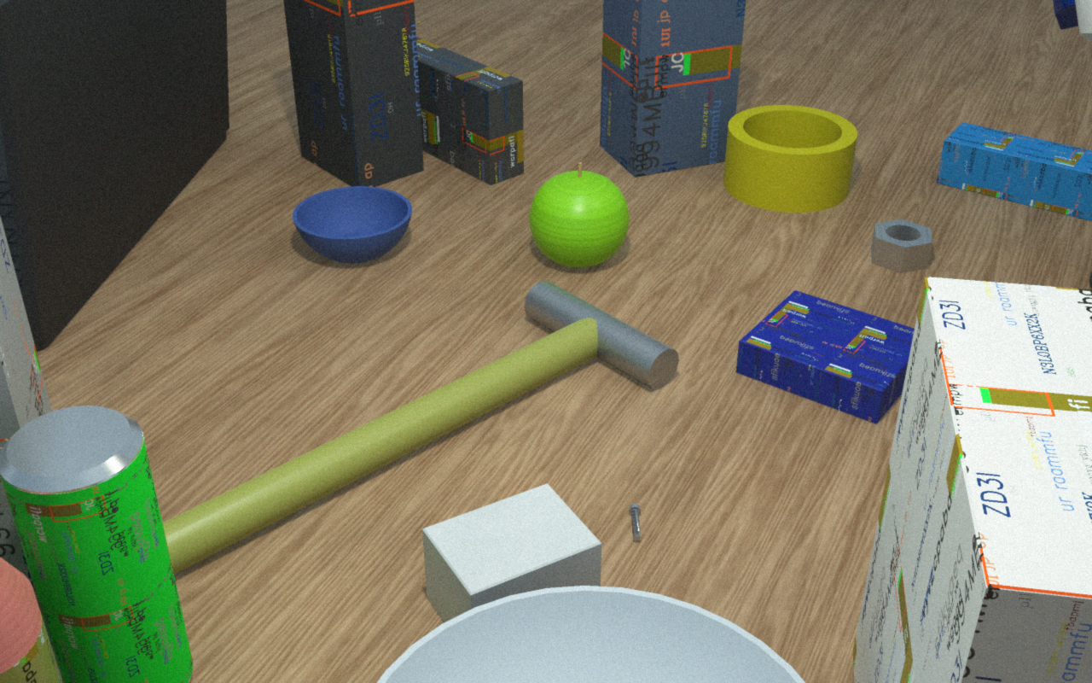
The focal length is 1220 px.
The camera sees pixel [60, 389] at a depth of 29 in.
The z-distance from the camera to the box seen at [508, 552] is 21 in.
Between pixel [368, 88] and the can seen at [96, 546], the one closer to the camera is the can seen at [96, 546].
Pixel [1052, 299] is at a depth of 17 in.
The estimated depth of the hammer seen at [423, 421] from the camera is 26 in.
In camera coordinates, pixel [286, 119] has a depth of 43 in.
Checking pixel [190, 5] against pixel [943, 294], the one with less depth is pixel [943, 294].
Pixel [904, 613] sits 17 in from the camera.
